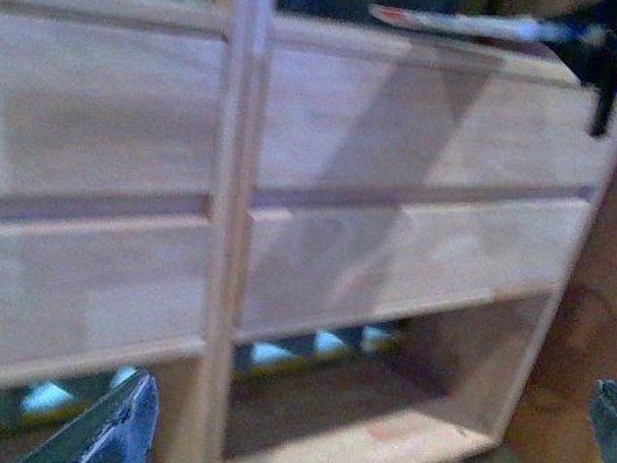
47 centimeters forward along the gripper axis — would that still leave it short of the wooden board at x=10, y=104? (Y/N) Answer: N
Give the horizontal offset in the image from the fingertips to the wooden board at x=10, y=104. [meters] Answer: 0.232 left
